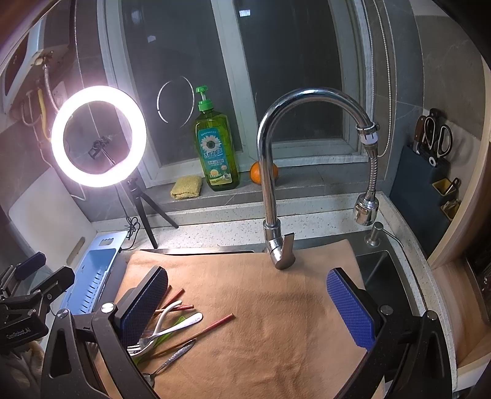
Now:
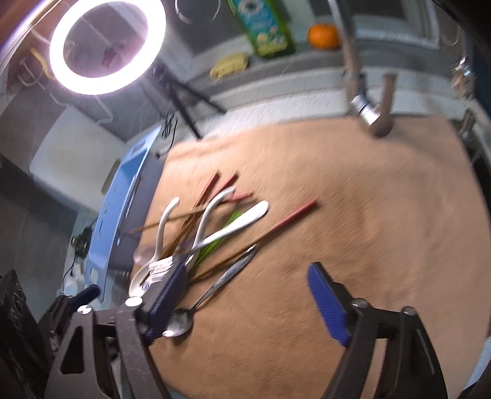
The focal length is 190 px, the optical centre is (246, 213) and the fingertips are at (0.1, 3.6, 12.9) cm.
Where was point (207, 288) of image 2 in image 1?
[163, 362]
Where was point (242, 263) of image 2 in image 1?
[186, 348]
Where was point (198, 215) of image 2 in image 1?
[156, 315]
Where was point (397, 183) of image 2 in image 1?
[289, 302]
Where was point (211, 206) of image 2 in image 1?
[166, 311]
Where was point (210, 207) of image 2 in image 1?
[165, 312]
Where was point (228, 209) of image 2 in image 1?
[176, 314]
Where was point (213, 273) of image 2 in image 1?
[167, 353]
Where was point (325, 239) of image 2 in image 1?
[237, 337]
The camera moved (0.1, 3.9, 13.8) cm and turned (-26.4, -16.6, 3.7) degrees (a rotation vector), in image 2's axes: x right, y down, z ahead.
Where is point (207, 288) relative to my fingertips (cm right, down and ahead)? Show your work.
In image 1: (163, 362)
Lens distortion: too large to triangulate
Depth by eye ≈ 21.3 cm
Right of the camera ≈ -4.7 cm
Down from the camera ≈ 9.1 cm
Offset = (right, down, depth) − fingertips = (-4.7, 9.1, 21.3) − (0.1, 3.6, 12.9) = (-4.8, 5.5, 8.4) cm
Between the fingers? no
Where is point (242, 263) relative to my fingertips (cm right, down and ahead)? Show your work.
In image 1: (186, 348)
Lens distortion: too large to triangulate
Depth by eye ≈ 20.6 cm
Right of the camera ≈ -0.4 cm
Down from the camera ≈ 5.6 cm
Offset = (right, down, depth) − fingertips = (-0.4, 5.6, 20.6) − (0.1, 3.6, 12.9) = (-0.5, 2.0, 7.7) cm
Between the fingers? no
